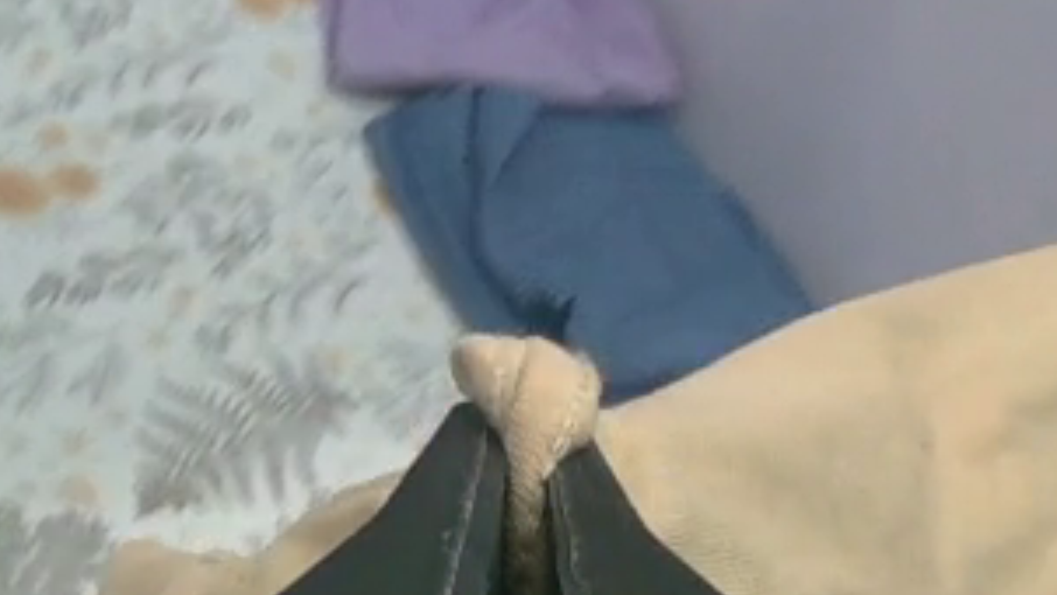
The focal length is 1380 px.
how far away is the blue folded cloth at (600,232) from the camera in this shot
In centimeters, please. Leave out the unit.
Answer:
100.4
